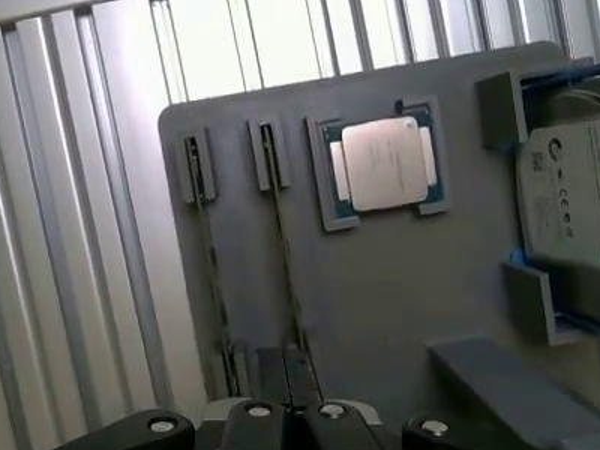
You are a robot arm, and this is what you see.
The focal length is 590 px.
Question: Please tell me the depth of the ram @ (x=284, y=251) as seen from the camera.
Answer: 30.1 cm

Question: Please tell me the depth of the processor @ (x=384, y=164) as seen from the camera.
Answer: 29.1 cm

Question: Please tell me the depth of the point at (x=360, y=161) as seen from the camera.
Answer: 29.0 cm

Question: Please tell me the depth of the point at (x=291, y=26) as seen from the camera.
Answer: 30.1 cm

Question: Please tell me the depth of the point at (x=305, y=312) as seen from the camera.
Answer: 30.7 cm

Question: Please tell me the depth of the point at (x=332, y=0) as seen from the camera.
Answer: 30.3 cm

